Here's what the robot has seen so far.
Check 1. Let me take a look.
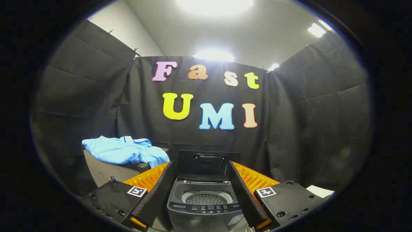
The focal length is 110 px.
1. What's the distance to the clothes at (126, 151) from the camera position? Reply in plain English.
The estimated depth of the clothes at (126, 151) from the camera is 32.5 cm.
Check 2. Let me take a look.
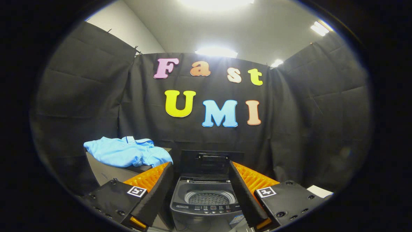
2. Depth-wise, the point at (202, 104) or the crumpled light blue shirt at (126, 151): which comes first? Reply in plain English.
Looking at the point at (202, 104) and the crumpled light blue shirt at (126, 151), what sits nearer the lens is the crumpled light blue shirt at (126, 151).
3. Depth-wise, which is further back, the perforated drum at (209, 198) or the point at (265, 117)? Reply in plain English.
Of the two, the perforated drum at (209, 198) and the point at (265, 117), the farther is the point at (265, 117).
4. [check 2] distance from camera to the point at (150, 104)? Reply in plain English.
Relative to the camera, the point at (150, 104) sits at a depth of 106.3 cm.
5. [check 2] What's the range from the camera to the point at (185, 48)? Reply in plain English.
The distance from the camera to the point at (185, 48) is 259.3 cm.
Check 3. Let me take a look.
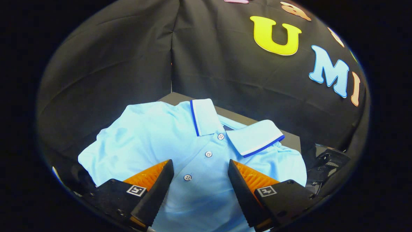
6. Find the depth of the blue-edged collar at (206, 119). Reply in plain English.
From the viewpoint of this photo, the blue-edged collar at (206, 119) is 20.5 cm away.
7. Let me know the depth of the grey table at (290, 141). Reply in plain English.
The z-distance from the camera to the grey table at (290, 141) is 21.3 cm.
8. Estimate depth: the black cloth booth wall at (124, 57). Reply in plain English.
The camera is separated from the black cloth booth wall at (124, 57) by 40.3 cm.
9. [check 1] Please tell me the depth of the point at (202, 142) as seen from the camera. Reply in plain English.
The point at (202, 142) lies at roughly 109.6 cm from the camera.
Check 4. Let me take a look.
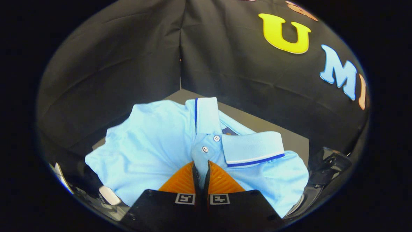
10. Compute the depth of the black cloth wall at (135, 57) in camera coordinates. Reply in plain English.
The depth of the black cloth wall at (135, 57) is 43.4 cm.
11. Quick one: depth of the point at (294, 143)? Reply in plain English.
The point at (294, 143) appears at a camera distance of 19.9 cm.
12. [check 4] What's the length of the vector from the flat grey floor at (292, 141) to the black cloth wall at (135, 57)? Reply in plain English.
distance from the flat grey floor at (292, 141) to the black cloth wall at (135, 57) is roughly 74.4 cm
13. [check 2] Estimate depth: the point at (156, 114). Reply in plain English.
The point at (156, 114) appears at a camera distance of 108.3 cm.
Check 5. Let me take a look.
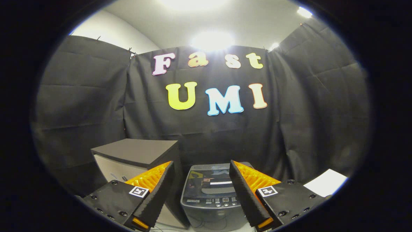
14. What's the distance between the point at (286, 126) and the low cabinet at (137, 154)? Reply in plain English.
The direct distance between the point at (286, 126) and the low cabinet at (137, 154) works out to 120.6 cm.
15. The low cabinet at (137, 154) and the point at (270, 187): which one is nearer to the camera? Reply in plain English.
Comparing how far the low cabinet at (137, 154) and the point at (270, 187) are from the camera, the nearer is the point at (270, 187).
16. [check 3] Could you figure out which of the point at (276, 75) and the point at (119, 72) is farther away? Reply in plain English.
As for the point at (276, 75) and the point at (119, 72), the farther away is the point at (276, 75).
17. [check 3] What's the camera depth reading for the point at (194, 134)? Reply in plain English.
The range from the camera to the point at (194, 134) is 18.8 cm.
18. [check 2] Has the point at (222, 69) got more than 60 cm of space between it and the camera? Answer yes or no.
yes
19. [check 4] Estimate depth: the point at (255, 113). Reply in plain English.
The camera depth at the point at (255, 113) is 74.5 cm.
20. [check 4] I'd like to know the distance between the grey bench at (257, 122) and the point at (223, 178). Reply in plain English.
The Euclidean distance from the grey bench at (257, 122) to the point at (223, 178) measures 20.6 cm.
